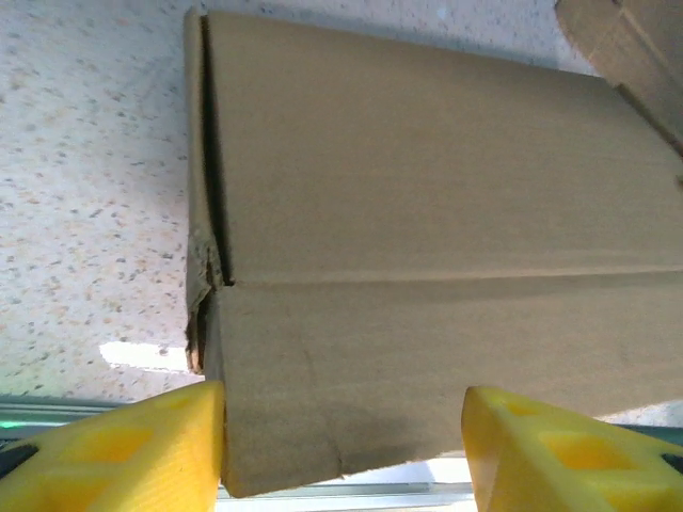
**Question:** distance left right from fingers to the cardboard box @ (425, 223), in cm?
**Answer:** 2.7cm right

